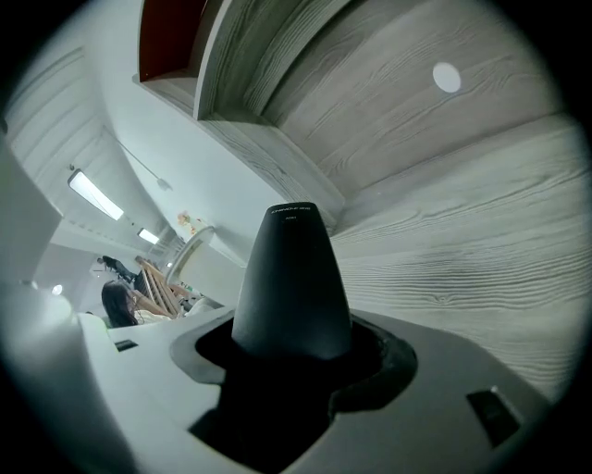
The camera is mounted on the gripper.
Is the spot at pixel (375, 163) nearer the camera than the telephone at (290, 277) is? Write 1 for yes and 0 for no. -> 0
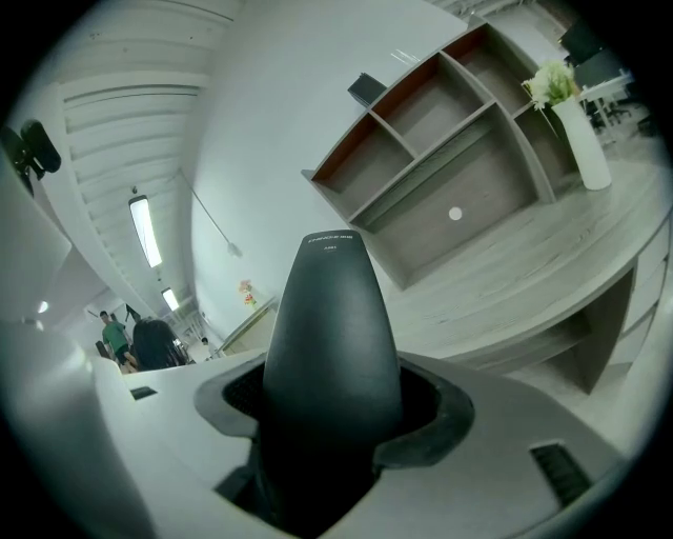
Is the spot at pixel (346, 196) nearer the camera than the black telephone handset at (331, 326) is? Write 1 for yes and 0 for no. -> 0
